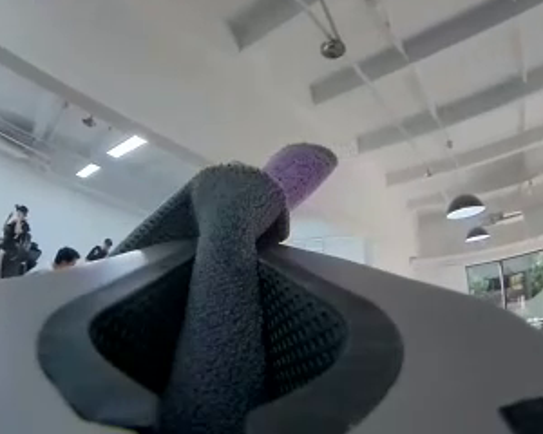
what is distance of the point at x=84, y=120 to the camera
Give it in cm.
301.0 centimetres
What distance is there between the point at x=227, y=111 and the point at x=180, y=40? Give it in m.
0.814 metres
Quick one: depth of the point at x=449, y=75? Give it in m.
3.139 metres
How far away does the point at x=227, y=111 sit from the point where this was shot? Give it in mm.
2441 millimetres
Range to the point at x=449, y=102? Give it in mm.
3721 millimetres
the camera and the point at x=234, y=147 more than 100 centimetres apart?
yes
